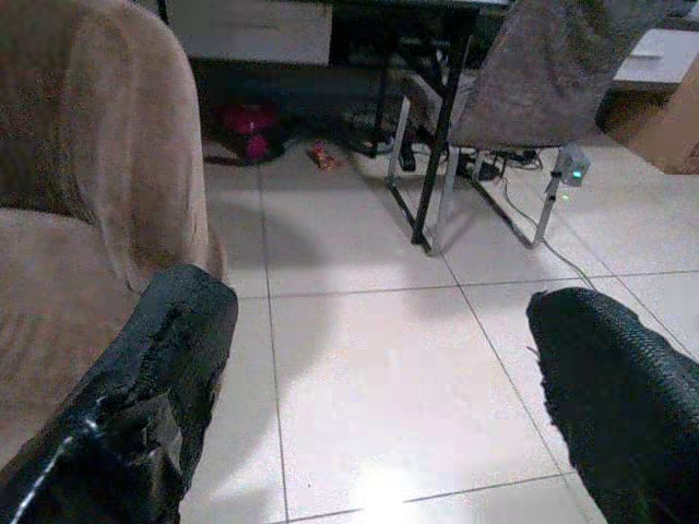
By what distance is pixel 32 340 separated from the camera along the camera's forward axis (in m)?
0.529

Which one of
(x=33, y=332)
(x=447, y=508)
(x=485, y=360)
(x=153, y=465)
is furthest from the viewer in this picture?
(x=485, y=360)

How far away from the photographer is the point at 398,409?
3.137ft

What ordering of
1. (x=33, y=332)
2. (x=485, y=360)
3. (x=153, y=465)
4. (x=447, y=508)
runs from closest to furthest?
(x=153, y=465)
(x=33, y=332)
(x=447, y=508)
(x=485, y=360)

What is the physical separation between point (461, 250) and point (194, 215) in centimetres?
97.5

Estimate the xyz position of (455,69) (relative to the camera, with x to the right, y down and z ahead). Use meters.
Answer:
(0.250, -0.445, 1.041)

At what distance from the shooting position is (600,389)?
0.075 m

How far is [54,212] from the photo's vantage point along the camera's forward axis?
74.9 centimetres

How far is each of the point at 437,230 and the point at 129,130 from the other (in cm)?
94.8

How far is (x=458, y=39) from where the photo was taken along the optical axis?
1002mm

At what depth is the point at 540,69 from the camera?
96.9 centimetres

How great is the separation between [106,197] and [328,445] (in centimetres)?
61.6

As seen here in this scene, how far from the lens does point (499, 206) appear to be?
160.2cm

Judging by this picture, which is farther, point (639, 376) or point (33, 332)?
point (33, 332)

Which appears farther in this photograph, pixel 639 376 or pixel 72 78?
pixel 72 78

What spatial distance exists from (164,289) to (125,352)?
0.018m

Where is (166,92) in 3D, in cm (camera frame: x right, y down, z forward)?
(-23.7, -21.5, 57.2)

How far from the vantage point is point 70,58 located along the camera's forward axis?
0.635 meters

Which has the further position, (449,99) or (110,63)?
(449,99)

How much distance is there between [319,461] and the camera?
85.8 centimetres

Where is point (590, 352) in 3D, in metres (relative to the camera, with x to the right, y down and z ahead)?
(0.043, 0.017, 0.079)

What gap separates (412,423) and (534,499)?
0.869ft

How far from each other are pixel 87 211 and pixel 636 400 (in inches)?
29.17
